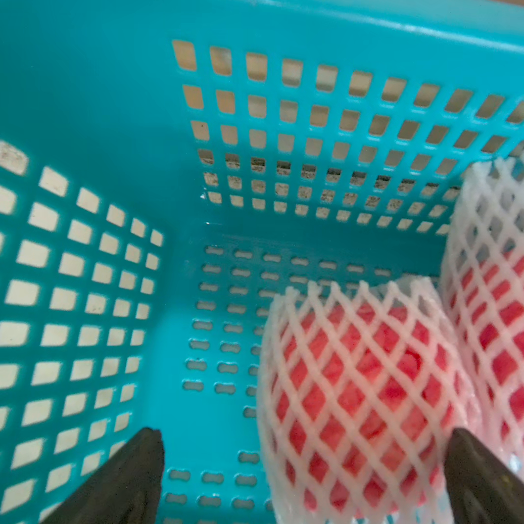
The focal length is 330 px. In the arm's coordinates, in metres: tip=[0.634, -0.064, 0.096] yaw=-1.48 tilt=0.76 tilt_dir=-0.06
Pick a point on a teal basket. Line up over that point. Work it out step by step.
Teal basket: pixel (249, 122)
Spot straight below the gripper: (304, 442)
Error right in the image ≈ -0.020 m
Error up in the image ≈ 0.099 m
Image right, in the arm's axes = (cos(yaw), sin(yaw)) = (cos(-1.48), sin(-1.48)) = (0.091, -0.996)
Image up, in the arm's axes = (-sin(yaw), cos(yaw)) = (0.996, 0.091)
Move = error right × image right + error up × image up = -0.020 × (0.091, -0.996) + 0.099 × (0.996, 0.091) = (0.097, 0.029) m
Goal = tip + move = (0.634, -0.064) + (0.097, 0.029) = (0.731, -0.035) m
Length of the move = √(0.097² + 0.029²) = 0.101 m
Lined up before moving (within 0.02 m)? 0.101 ≥ 0.02, so no
